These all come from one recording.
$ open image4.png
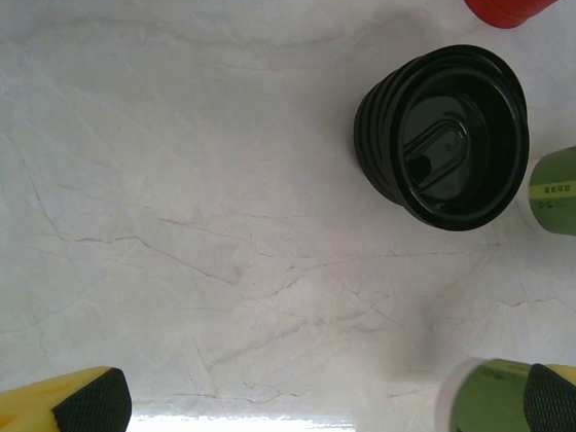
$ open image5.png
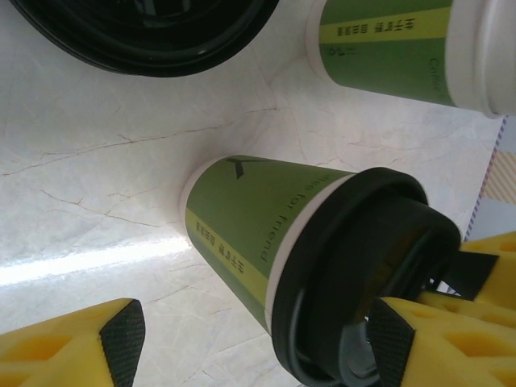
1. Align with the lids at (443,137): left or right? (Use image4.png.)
Right
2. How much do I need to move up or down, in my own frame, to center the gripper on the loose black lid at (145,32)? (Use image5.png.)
Up: 7 cm
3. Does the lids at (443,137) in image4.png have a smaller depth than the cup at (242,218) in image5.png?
No
